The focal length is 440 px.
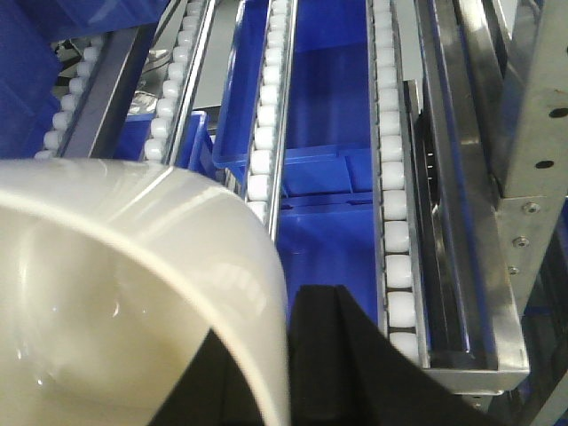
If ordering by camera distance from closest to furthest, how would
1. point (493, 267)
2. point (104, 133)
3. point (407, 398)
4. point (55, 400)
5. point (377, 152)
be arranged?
point (407, 398), point (55, 400), point (493, 267), point (377, 152), point (104, 133)

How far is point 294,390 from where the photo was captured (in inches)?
3.04

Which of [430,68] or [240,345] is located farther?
[430,68]

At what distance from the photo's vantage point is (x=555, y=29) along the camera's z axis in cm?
24.6

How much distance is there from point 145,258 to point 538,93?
0.944 ft

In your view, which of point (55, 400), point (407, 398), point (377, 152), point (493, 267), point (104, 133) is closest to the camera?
point (407, 398)

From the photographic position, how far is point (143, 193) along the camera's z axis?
9.1 cm

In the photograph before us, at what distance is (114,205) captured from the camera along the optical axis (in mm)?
80

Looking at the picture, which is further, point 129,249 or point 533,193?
point 533,193

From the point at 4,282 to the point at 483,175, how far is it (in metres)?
0.368

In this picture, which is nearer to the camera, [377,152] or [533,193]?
[533,193]

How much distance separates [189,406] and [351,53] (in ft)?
3.384

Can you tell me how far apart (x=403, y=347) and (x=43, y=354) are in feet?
0.919

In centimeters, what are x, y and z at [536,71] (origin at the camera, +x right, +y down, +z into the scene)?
(15.3, -7.8, 26.8)

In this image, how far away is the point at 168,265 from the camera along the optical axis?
0.072 m

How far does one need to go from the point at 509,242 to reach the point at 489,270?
6.7 cm

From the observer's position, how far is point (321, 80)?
39.39 inches

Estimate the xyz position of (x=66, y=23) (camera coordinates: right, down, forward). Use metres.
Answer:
(-0.325, -0.261, 0.653)

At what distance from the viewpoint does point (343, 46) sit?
40.59 inches

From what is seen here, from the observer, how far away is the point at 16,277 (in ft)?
0.444

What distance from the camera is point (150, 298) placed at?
14.7cm

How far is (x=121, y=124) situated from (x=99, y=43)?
6.91 inches

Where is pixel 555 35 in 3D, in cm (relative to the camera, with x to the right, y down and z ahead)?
(15.2, -9.2, 24.9)
